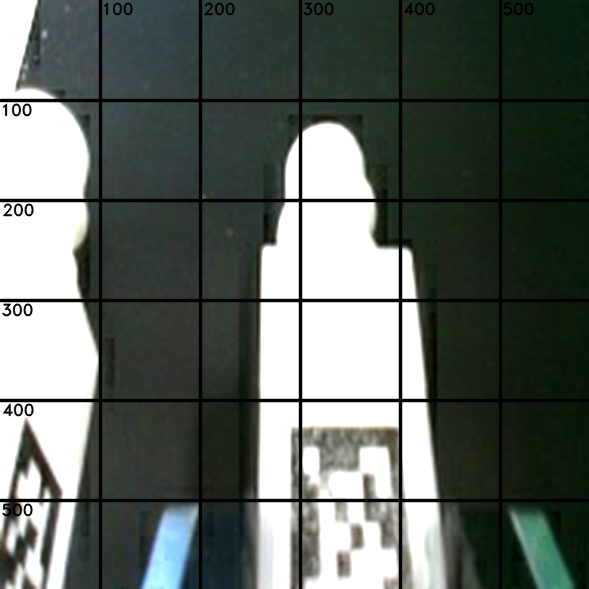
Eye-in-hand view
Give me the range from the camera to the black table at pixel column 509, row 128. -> About 150 mm
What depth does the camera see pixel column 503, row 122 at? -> About 151 mm
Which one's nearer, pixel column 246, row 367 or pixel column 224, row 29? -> Pixel column 246, row 367
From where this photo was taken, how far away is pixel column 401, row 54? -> About 159 mm
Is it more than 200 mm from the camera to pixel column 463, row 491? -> No
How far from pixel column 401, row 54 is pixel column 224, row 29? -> About 58 mm
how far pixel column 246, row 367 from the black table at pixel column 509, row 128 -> About 93 mm
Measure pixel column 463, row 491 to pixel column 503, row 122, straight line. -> About 73 mm
